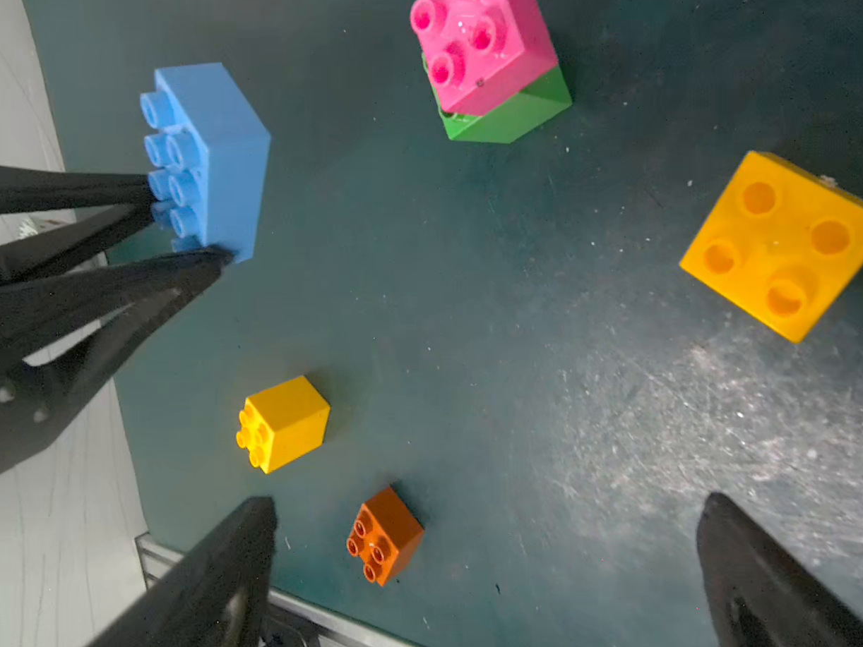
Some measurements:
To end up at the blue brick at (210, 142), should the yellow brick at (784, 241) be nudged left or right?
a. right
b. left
b
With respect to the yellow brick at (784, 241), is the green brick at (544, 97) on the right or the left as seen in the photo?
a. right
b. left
b
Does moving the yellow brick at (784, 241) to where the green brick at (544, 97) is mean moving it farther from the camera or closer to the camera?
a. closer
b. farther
b
